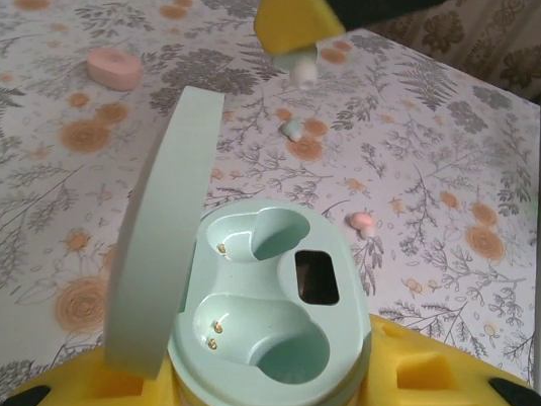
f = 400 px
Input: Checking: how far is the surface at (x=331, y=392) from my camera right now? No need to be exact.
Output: 6 cm
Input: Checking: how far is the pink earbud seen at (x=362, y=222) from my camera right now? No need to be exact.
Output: 36 cm
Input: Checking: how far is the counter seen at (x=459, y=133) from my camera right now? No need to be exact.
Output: 51 cm
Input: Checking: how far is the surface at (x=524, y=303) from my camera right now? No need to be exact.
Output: 35 cm
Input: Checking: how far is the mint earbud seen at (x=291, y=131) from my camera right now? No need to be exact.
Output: 42 cm
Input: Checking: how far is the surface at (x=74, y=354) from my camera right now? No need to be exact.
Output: 25 cm
